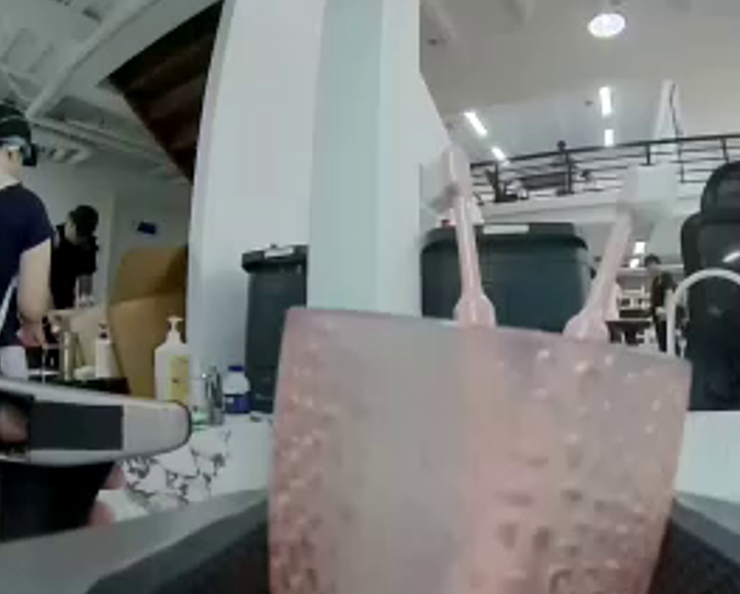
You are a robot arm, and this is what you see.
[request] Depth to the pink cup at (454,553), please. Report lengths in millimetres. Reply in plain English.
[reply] The distance from the camera to the pink cup at (454,553) is 58 mm.
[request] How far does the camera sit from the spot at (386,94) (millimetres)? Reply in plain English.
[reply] Measured from the camera, the spot at (386,94) is 1082 mm away.
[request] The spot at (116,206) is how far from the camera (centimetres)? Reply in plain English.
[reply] Looking through the camera, the spot at (116,206) is about 406.7 cm away.
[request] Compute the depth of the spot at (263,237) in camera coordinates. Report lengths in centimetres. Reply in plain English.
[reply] The spot at (263,237) is at a depth of 201.3 cm.
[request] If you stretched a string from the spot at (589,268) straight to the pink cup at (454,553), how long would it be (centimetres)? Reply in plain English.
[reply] Measured in 3D, the distance from the spot at (589,268) to the pink cup at (454,553) is 131.8 cm.
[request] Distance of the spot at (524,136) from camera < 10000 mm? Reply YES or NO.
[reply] YES
